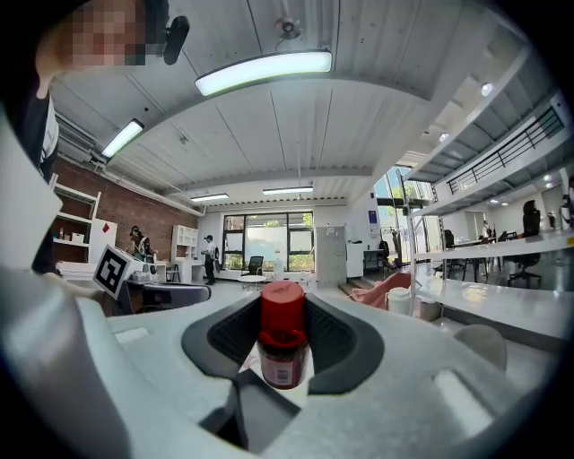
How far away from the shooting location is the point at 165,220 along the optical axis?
11.848 ft

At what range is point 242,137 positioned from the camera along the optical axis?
1930 millimetres

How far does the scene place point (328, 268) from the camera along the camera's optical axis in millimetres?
3866

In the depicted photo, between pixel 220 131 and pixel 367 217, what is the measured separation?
4747mm

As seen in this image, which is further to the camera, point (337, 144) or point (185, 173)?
point (185, 173)

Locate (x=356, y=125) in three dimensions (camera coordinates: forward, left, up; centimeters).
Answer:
(163.9, -110.6, 153.8)

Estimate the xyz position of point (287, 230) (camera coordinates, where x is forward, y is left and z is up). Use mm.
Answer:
(4482, -121, -132)

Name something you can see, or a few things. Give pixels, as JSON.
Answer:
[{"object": "small bottle", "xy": [283, 348]}]

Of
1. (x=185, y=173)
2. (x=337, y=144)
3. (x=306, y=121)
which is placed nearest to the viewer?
(x=306, y=121)

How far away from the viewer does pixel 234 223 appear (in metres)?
4.694

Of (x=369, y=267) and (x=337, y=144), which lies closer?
(x=337, y=144)

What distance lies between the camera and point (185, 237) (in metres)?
4.109

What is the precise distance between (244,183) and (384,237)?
4.840m

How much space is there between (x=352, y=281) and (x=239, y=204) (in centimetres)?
445.5

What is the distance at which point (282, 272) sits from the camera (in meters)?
4.088

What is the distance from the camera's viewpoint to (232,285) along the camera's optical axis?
3979 millimetres

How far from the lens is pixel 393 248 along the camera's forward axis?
4074mm

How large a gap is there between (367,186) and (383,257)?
2.549 meters
